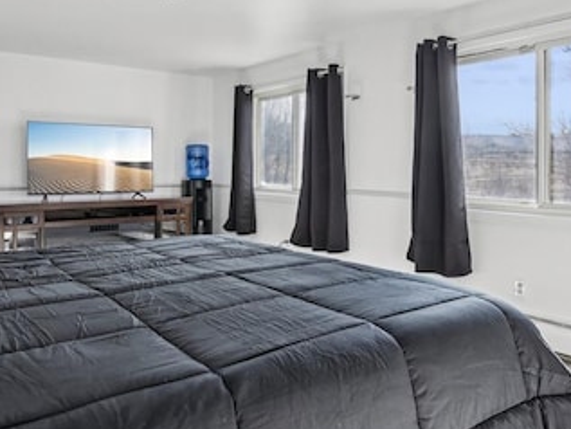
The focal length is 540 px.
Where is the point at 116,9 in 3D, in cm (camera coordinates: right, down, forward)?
(-119, -145, 379)

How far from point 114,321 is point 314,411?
25.0 inches

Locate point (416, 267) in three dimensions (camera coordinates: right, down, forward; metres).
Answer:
(0.92, 0.36, 3.72)

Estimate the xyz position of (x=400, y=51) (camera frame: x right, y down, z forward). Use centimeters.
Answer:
(90, -127, 404)

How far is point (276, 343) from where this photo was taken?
1.40 meters

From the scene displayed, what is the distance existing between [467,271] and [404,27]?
73.9 inches

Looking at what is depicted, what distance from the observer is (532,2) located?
10.4ft

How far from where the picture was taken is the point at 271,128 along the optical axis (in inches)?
229

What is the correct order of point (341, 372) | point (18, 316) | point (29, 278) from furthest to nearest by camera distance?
point (29, 278) → point (18, 316) → point (341, 372)

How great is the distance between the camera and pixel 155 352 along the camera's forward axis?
1.33 m

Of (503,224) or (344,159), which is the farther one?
(344,159)

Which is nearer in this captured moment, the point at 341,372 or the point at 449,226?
the point at 341,372

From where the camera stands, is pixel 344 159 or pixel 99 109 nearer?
pixel 344 159

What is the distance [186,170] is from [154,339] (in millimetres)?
5055

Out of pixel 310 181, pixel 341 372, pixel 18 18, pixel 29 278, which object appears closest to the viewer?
pixel 341 372

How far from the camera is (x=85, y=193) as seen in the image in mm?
5571

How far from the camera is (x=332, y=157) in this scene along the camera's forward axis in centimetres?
455

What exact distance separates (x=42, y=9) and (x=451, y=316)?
3.56 m

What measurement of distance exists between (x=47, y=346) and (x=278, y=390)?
58cm

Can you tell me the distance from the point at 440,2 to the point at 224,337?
2923mm

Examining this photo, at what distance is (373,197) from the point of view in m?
4.37

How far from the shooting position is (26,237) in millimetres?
5183

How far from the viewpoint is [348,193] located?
181 inches
